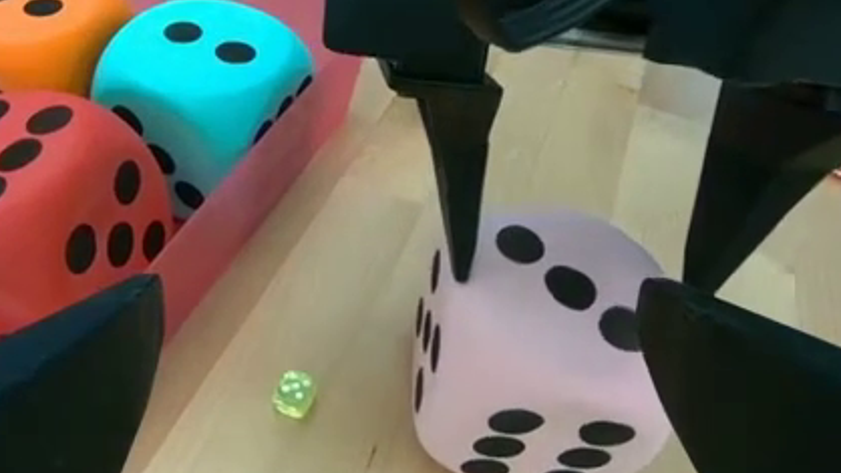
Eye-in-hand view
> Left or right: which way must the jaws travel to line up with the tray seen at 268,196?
That's left.
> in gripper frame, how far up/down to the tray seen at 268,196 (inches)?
Move 2.1 inches down.
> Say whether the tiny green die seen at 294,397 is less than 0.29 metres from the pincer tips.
yes
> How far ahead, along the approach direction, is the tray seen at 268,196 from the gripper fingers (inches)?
Looks like 7.8 inches.
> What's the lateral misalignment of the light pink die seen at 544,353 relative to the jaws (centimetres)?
Looks like 5.4 centimetres to the right.
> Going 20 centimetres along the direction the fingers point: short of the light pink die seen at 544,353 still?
no
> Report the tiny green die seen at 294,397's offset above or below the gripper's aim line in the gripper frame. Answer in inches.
Move the gripper 4.4 inches down.
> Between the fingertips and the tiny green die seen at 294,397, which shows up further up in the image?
The fingertips are further up in the image.
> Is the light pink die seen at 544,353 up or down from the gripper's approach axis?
Shift down.
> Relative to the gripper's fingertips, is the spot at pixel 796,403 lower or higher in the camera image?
The spot at pixel 796,403 is lower in the camera image.
